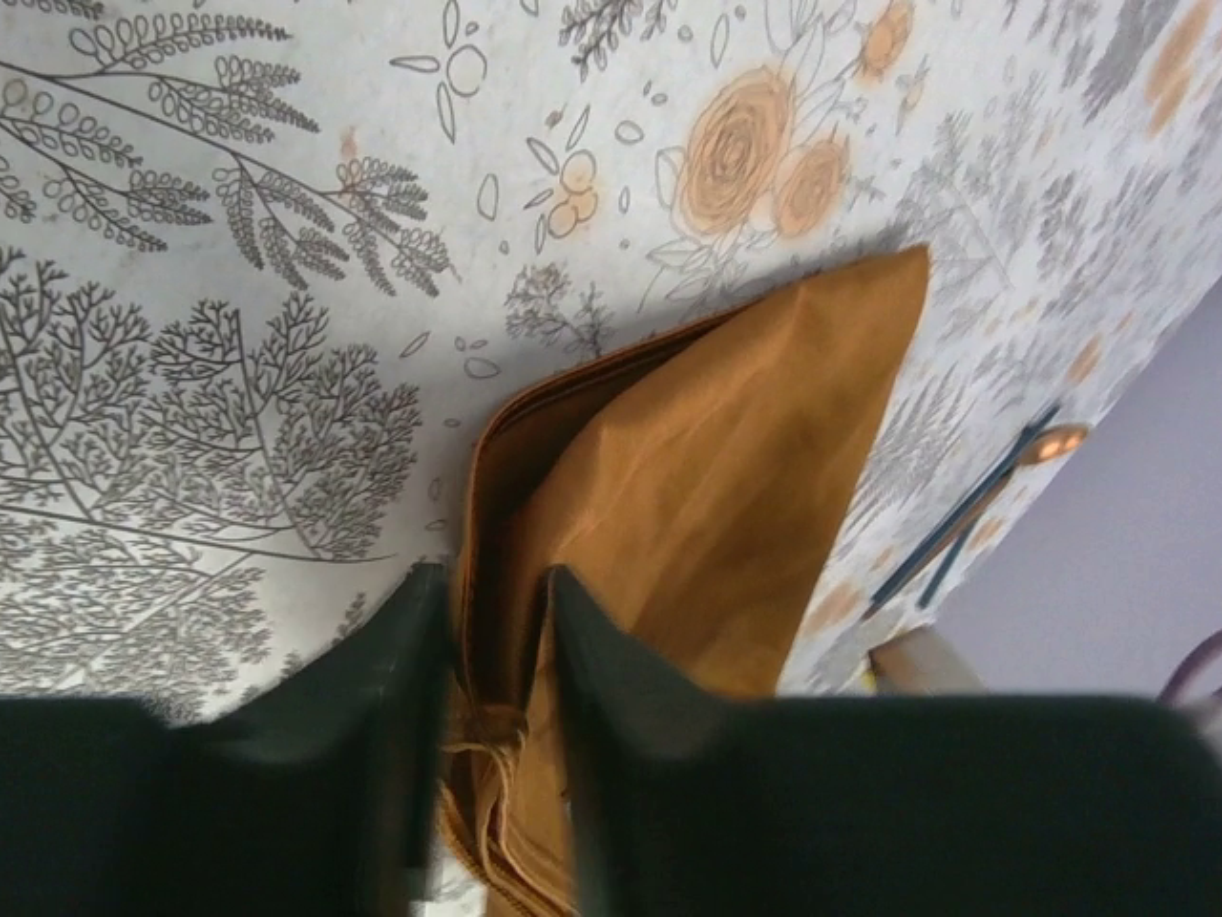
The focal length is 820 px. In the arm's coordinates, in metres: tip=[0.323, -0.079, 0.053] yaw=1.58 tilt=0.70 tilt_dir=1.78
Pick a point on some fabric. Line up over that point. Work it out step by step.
Fabric: at (690, 501)
Going straight down, the gripper lands at: (369, 451)
Gap right in the picture ≈ 0.097 m
Gap up in the picture ≈ -0.064 m
Picture right, in the arm's axes = (cos(yaw), sin(yaw)) = (cos(1.58), sin(1.58)) = (-0.009, 1.000)
Picture up, in the arm's axes = (-sin(yaw), cos(yaw)) = (-1.000, -0.009)
Move = gap right * picture right + gap up * picture up = 0.097 * (-0.009, 1.000) + (-0.064) * (-1.000, -0.009) = (0.063, 0.098) m
Goal = tip + move = (0.323, -0.079) + (0.063, 0.098) = (0.386, 0.019) m
Length of the move = sqrt(0.063^2 + 0.098^2) = 0.117 m
Lined up to begin with (within 0.02 m)? 0.117 >= 0.02, so no
